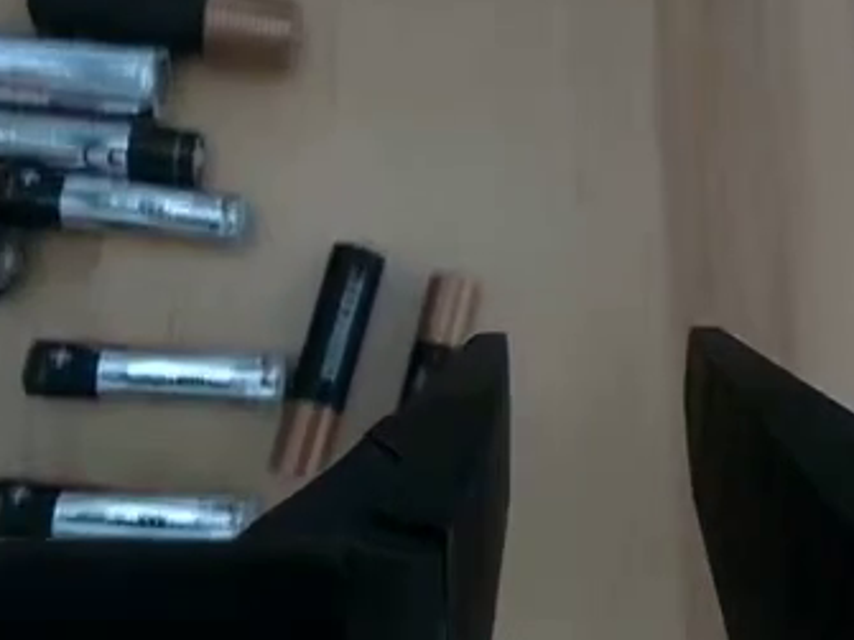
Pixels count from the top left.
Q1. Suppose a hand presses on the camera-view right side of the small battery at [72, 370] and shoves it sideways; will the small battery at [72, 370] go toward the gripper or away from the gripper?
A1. away from the gripper

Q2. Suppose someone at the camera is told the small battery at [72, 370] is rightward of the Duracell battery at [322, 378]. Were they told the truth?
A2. no

